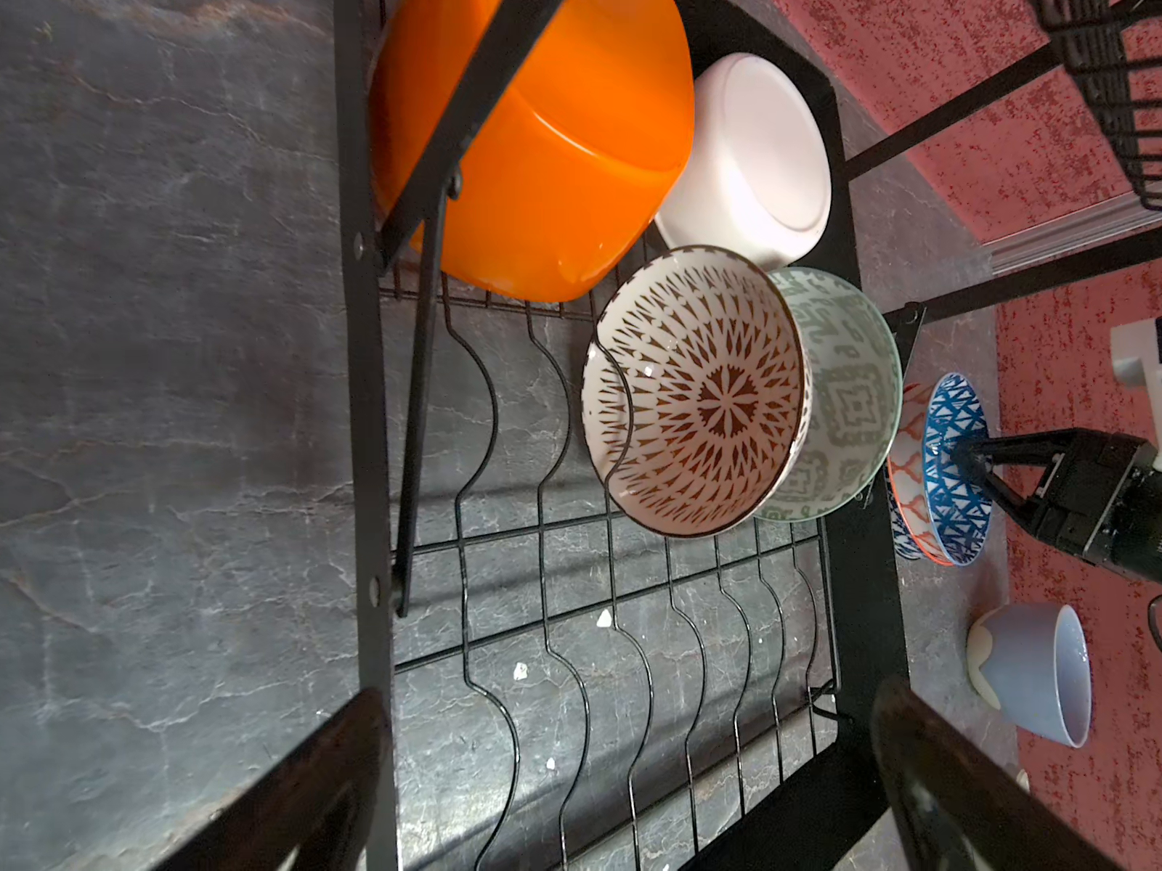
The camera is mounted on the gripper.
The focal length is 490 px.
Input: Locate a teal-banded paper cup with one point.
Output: No teal-banded paper cup visible
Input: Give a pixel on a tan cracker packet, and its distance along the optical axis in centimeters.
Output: Not in view
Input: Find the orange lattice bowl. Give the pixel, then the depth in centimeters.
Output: <913, 452>, 29.0 cm
